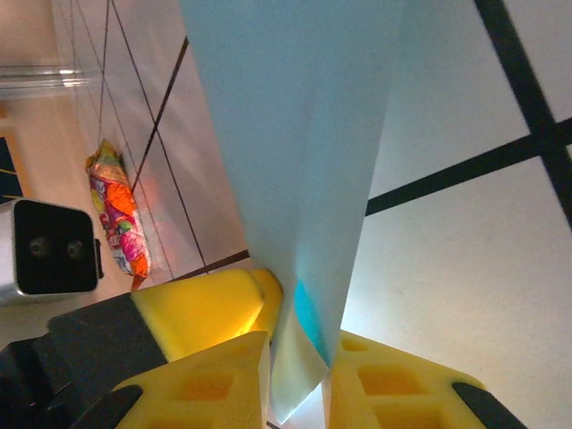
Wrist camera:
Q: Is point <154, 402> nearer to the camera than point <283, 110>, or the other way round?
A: Point <154, 402>.
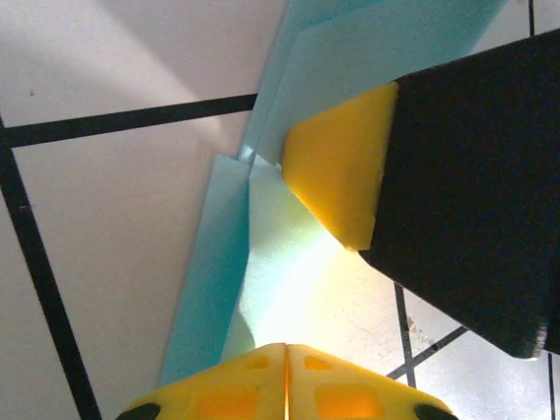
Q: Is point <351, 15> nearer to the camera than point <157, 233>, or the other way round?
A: Point <157, 233>.
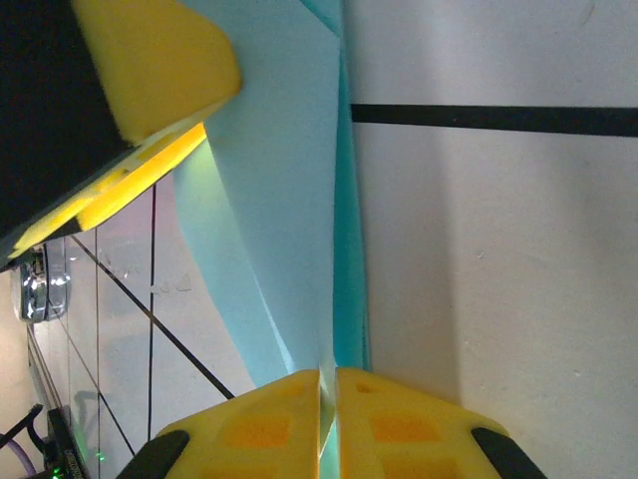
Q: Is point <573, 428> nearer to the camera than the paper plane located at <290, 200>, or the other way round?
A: Point <573, 428>.
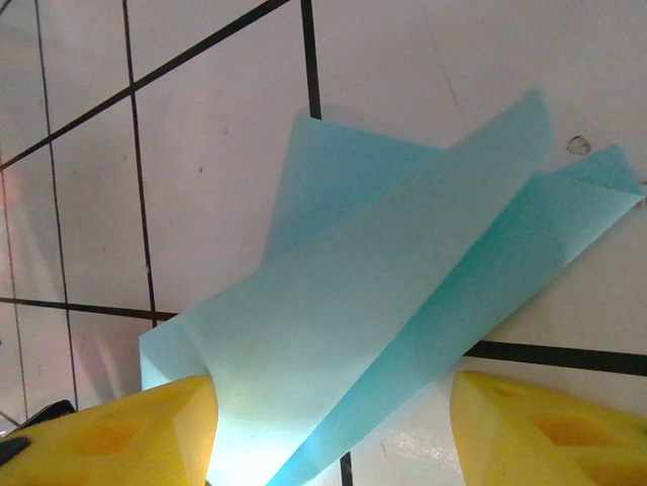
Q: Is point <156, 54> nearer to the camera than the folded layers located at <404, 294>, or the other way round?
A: The folded layers located at <404, 294>.
